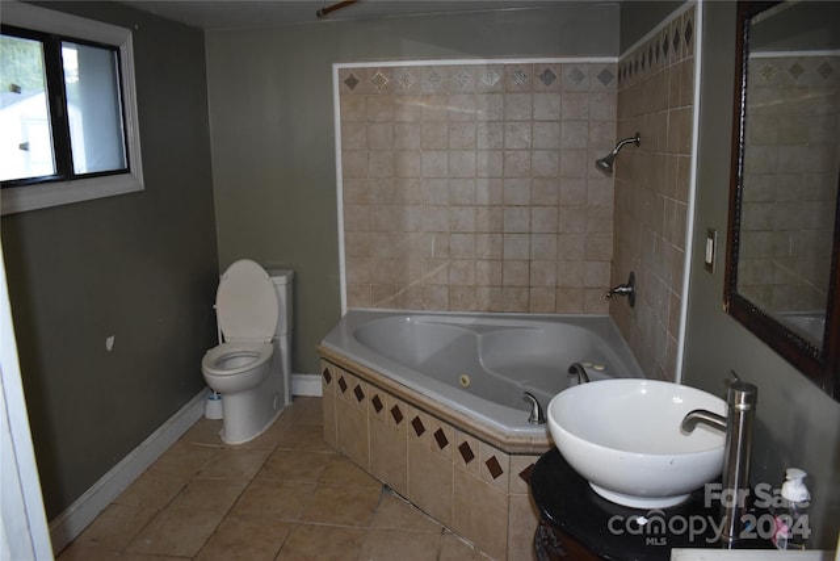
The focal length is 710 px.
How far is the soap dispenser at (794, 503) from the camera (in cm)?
141.9
